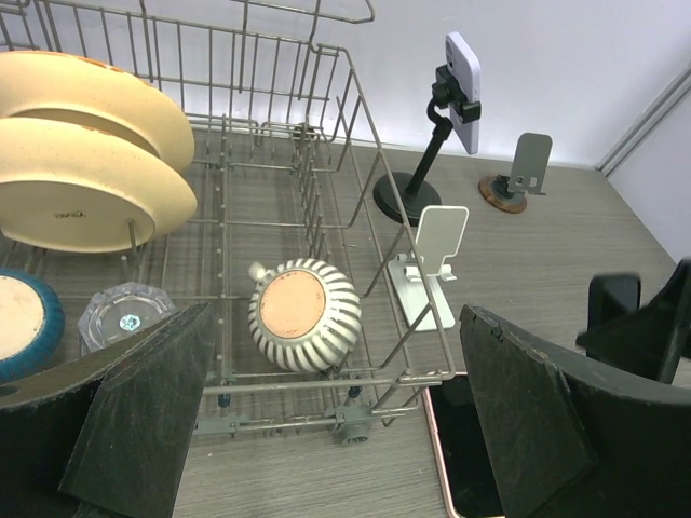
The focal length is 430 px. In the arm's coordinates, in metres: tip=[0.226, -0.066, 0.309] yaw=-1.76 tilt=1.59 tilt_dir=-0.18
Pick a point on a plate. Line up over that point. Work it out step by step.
Plate: pixel (76, 182)
Going straight down, the gripper lands at: (254, 498)
Offset right in the image ~ -0.170 m
Offset up in the image ~ 0.163 m
Image right, in the arm's axes = (cos(yaw), sin(yaw)) = (cos(-1.76), sin(-1.76)) = (-0.188, -0.982)
Image up, in the arm's axes = (-sin(yaw), cos(yaw)) = (0.982, -0.188)
Move = offset right * image right + offset up * image up = -0.170 * (-0.188, -0.982) + 0.163 * (0.982, -0.188) = (0.192, 0.136) m
Goal = tip + move = (0.226, -0.066) + (0.192, 0.136) = (0.418, 0.070) m
Distance to move = sqrt(0.192**2 + 0.136**2) = 0.235 m
Lined up before moving (within 0.02 m)? 0.235 >= 0.02, so no
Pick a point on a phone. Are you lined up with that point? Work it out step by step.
Phone: pixel (469, 486)
Going straight down, the gripper lands at: (254, 498)
Offset right in the image ~ 0.205 m
Offset up in the image ~ 0.018 m
Image right, in the arm's axes = (cos(yaw), sin(yaw)) = (cos(-1.76), sin(-1.76)) = (-0.188, -0.982)
Image up, in the arm's axes = (-sin(yaw), cos(yaw)) = (0.982, -0.188)
Move = offset right * image right + offset up * image up = 0.205 * (-0.188, -0.982) + 0.018 * (0.982, -0.188) = (-0.021, -0.205) m
Goal = tip + move = (0.226, -0.066) + (-0.021, -0.205) = (0.205, -0.271) m
Distance to move = sqrt((-0.021)**2 + (-0.205)**2) = 0.206 m
Lined up (within 0.02 m)? 0.206 >= 0.02, so no
